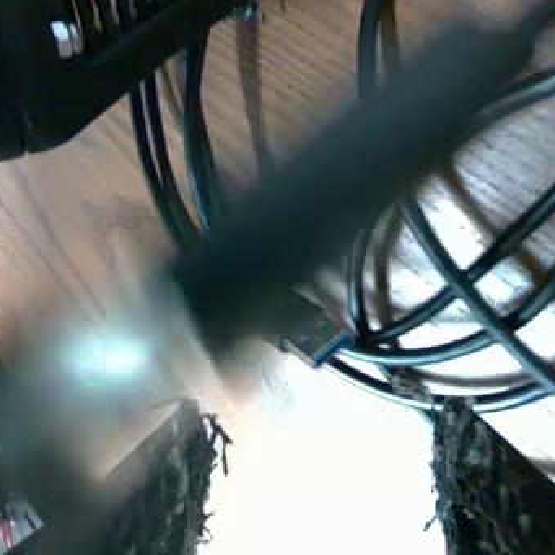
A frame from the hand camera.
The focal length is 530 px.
The small plug seen at 314,342 is located 2.8 inches from the end effector's fingertips.
